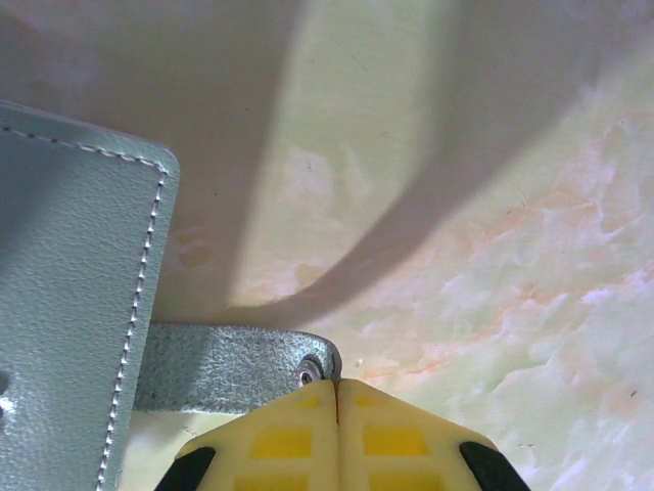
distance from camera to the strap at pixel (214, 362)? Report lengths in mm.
99 mm

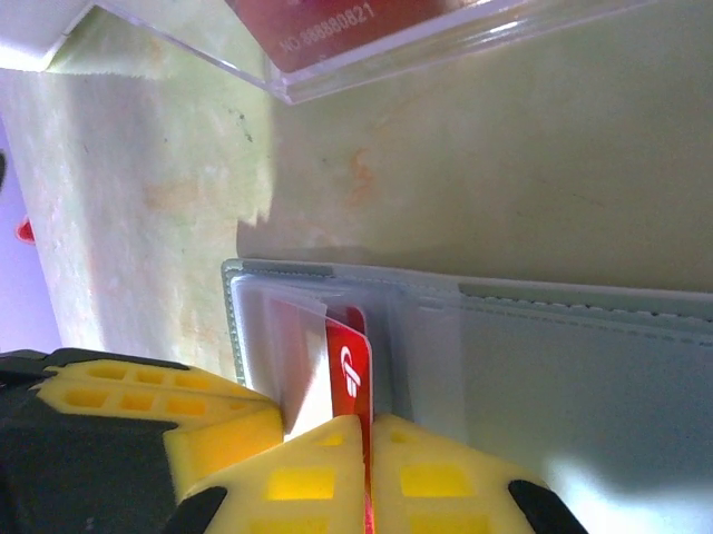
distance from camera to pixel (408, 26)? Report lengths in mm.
81 mm

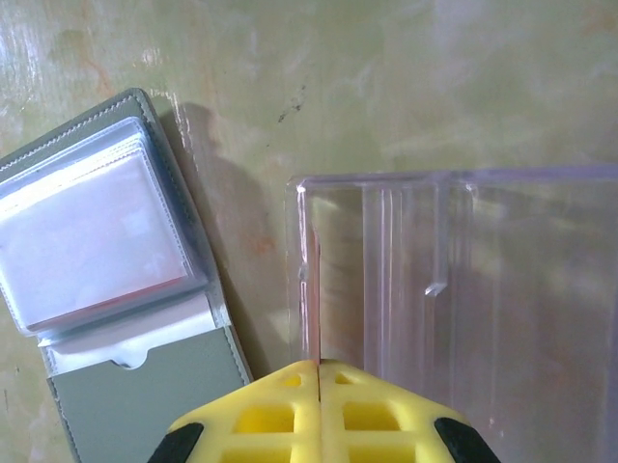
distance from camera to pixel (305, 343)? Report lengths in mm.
150 mm

